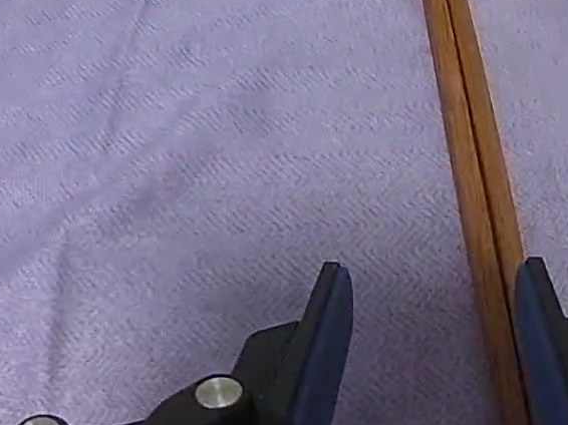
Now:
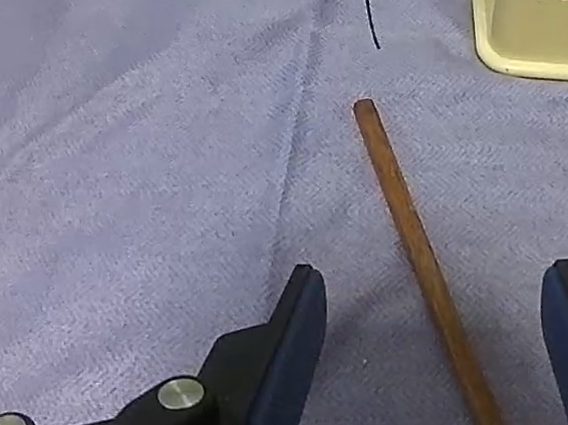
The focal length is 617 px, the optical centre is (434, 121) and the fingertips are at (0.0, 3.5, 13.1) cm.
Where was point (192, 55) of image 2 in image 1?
out of view
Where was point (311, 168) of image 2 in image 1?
[161, 17]
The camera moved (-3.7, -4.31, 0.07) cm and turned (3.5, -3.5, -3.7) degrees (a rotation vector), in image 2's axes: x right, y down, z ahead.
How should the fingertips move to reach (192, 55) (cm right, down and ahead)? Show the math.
Match in image 1: out of view, so can't triangulate
Estimated depth ≈ 21.9 cm
Right of the camera ≈ -9.1 cm
Down from the camera ≈ -2.5 cm
Offset = (right, down, depth) − fingertips = (-9.1, -2.5, 21.9) − (0.0, 3.5, 13.1) = (-9.1, -6.0, 8.8) cm
Is that point where the fingertips would close? no
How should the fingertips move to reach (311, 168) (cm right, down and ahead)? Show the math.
Match in image 1: (161, 17)
Lens distortion: too large to triangulate
Estimated depth ≈ 19.3 cm
Right of the camera = (x − centre x) × depth ÷ focal length = (311 − 434) × 19.3 ÷ 617 = -3.8 cm
Down from the camera = (y − centre y) × depth ÷ focal length = (168 − 121) × 19.3 ÷ 617 = 1.5 cm
Offset = (right, down, depth) − fingertips = (-3.8, 1.5, 19.3) − (0.0, 3.5, 13.1) = (-3.8, -2.0, 6.2) cm
Is that point where the fingertips would close? no
